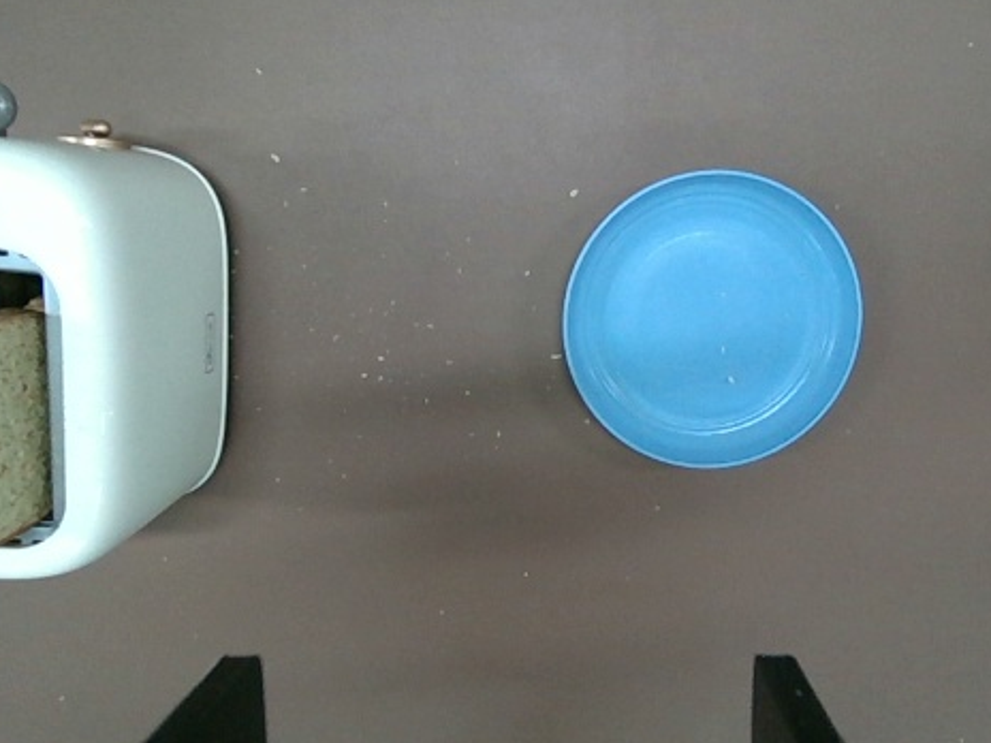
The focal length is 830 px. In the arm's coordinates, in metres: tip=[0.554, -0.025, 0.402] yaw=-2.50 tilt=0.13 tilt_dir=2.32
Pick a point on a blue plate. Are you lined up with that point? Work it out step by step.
Blue plate: pixel (712, 312)
Where the gripper would land: (540, 320)
Error right in the image ≈ 0.117 m
Error up in the image ≈ 0.004 m
Image right, in the arm's axes = (cos(yaw), sin(yaw)) = (cos(-2.50), sin(-2.50)) = (-0.801, -0.598)
Image up, in the arm's axes = (-sin(yaw), cos(yaw)) = (0.598, -0.801)
Move = error right × image right + error up × image up = 0.117 × (-0.801, -0.598) + 0.004 × (0.598, -0.801) = (-0.091, -0.073) m
Target = tip + move = (0.554, -0.025) + (-0.091, -0.073) = (0.463, -0.098) m
Length of the move = √((-0.091)² + (-0.073)²) = 0.117 m
Lined up (within 0.02 m)? 0.117 ≥ 0.02, so no
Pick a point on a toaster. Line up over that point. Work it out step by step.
Toaster: pixel (95, 223)
Where the gripper would land: (540, 320)
Error right in the image ≈ -0.211 m
Error up in the image ≈ 0.079 m
Image right, in the arm's axes = (cos(yaw), sin(yaw)) = (cos(-2.50), sin(-2.50)) = (-0.801, -0.598)
Image up, in the arm's axes = (-sin(yaw), cos(yaw)) = (0.598, -0.801)
Move = error right × image right + error up × image up = -0.211 × (-0.801, -0.598) + 0.079 × (0.598, -0.801) = (0.216, 0.063) m
Target = tip + move = (0.554, -0.025) + (0.216, 0.063) = (0.770, 0.038) m
Length of the move = √(0.216² + 0.063²) = 0.225 m
Lined up before moving (within 0.02 m)? 0.225 ≥ 0.02, so no
